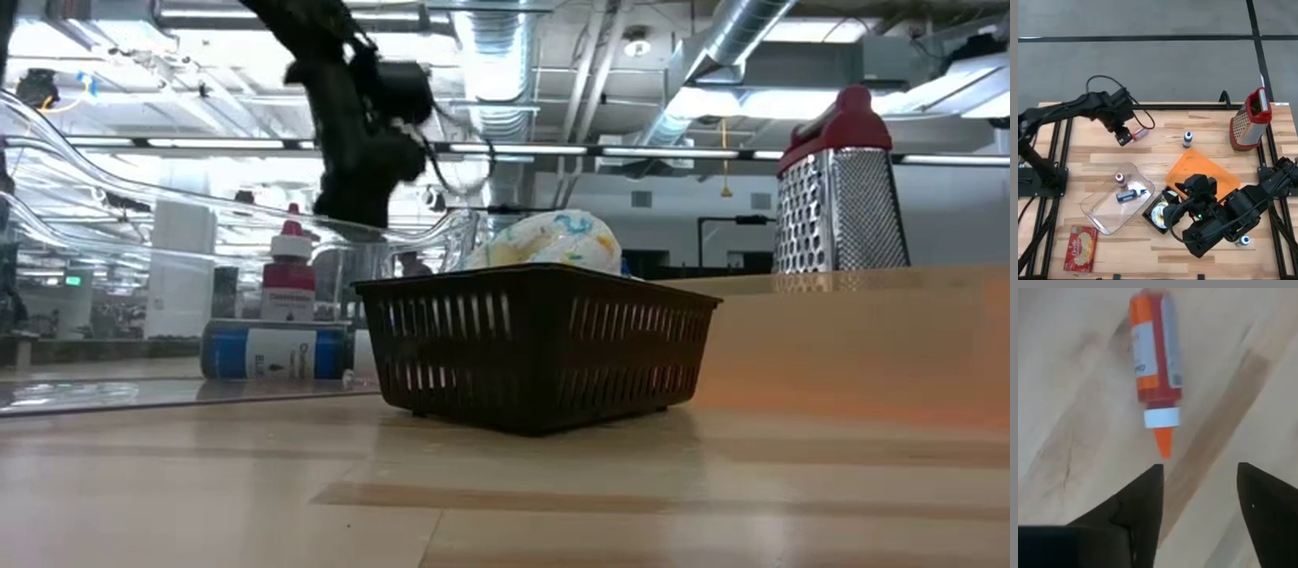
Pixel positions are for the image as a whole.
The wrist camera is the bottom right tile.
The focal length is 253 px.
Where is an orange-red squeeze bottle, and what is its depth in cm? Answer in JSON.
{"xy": [1156, 359], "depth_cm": 17.9}
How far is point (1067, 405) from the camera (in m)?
0.209
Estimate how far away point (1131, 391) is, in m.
0.214
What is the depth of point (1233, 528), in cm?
23.4
